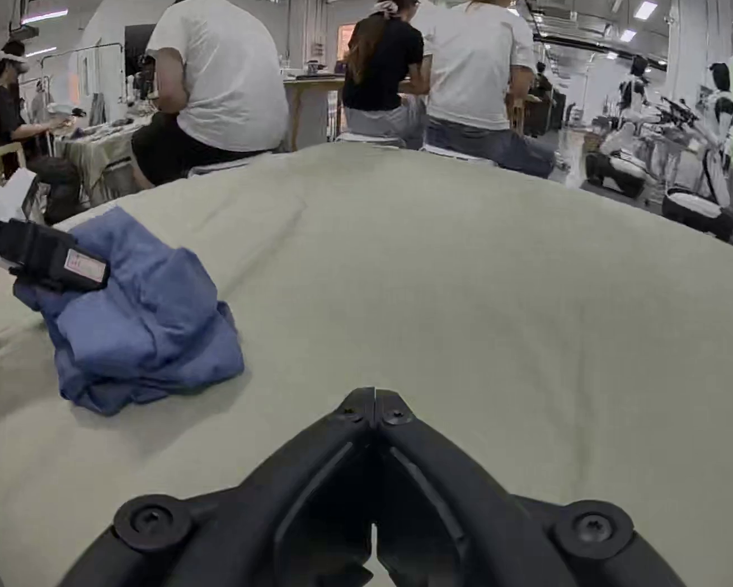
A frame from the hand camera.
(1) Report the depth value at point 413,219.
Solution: around 477 millimeters
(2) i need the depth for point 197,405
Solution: around 199 millimeters
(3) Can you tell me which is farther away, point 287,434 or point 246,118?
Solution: point 246,118
